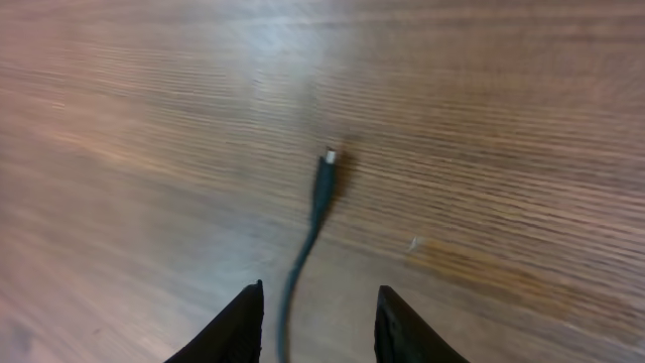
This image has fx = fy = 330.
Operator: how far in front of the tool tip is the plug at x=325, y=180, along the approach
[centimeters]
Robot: 8.0 cm.
